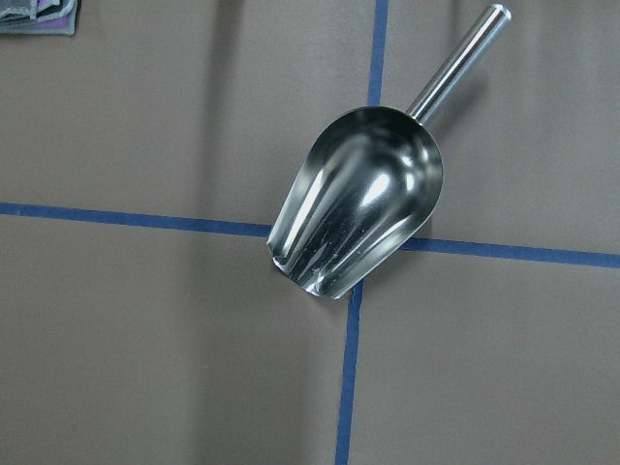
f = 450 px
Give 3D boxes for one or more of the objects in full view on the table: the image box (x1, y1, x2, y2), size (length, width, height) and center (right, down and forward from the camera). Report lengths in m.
metal scoop: [267, 5, 511, 298]; [0.235, 0.092, 0.053]; [0.061, -0.057, 0.329] m

